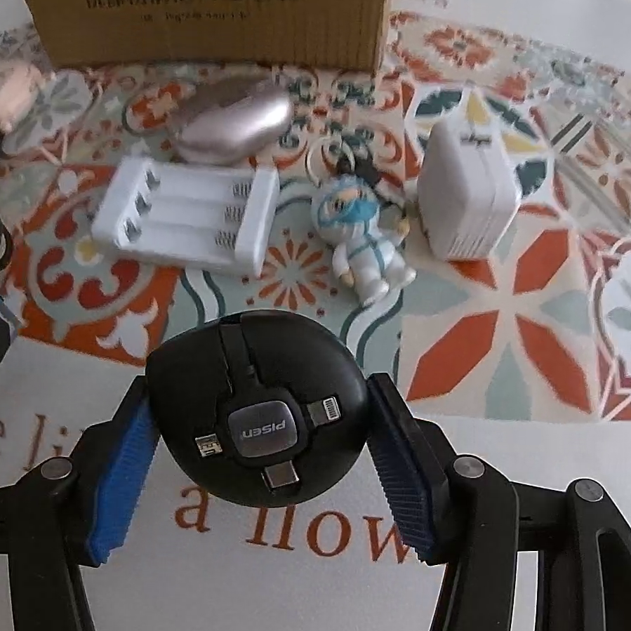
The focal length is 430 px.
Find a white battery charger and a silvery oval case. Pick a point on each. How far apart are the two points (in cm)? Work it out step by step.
White battery charger: at (190, 217), depth ≈ 18.4 cm
Silvery oval case: at (236, 126), depth ≈ 18.5 cm
Difference across the image ≈ 4.6 cm
Depth difference = 18.5 - 18.4 = 0.1 cm
Total distance = sqrt(difference across the image^2 + depth difference^2) = sqrt(4.6^2 + 0.1^2) = 4.6 cm
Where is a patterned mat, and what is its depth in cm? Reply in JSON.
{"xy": [568, 281], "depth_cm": 16.1}
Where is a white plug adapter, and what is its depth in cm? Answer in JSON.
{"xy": [464, 189], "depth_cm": 13.7}
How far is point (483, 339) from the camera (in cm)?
15.3
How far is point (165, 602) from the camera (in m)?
0.117
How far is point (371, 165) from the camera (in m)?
0.195
